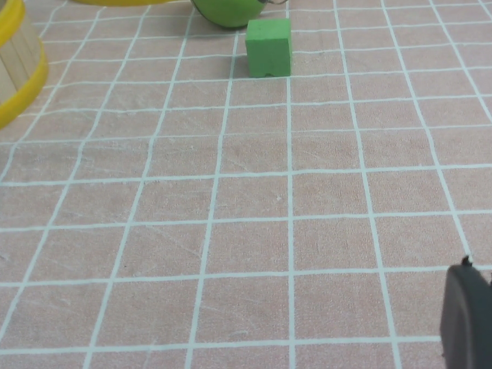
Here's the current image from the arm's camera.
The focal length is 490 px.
(1) For this image, determine the depth of the green cube. Use centimeters. Just the number.
Solution: 40.1
(2) Teleop here, how wide is the green cube so I can set the jaws in centimeters? Just the number.
Solution: 3.6
